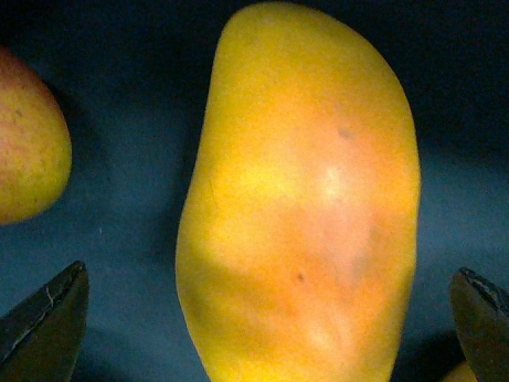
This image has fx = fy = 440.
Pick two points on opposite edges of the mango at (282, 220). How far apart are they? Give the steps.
True size: about 5.8 cm
Endpoints: (186, 200), (415, 248)
Size in the image = sqrt((415 - 186)^2 + (248 - 200)^2) = 234 px
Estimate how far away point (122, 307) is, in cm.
15.0
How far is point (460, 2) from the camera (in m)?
0.164
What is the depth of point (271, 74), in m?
0.102
